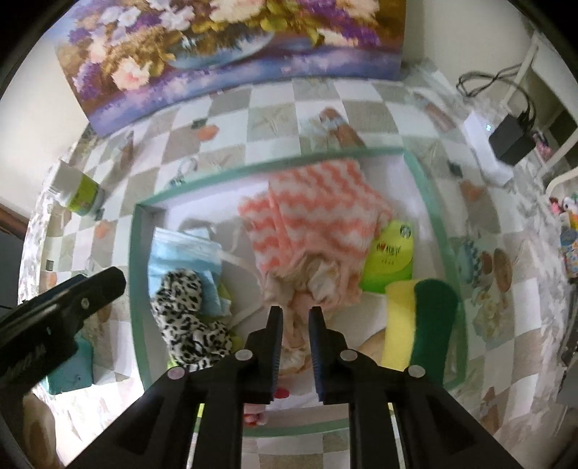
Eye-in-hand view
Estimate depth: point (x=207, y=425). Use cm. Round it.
4 cm.
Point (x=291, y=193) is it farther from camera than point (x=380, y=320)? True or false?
False.
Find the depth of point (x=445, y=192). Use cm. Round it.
20 cm.
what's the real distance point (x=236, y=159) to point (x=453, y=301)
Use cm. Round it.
26 cm.
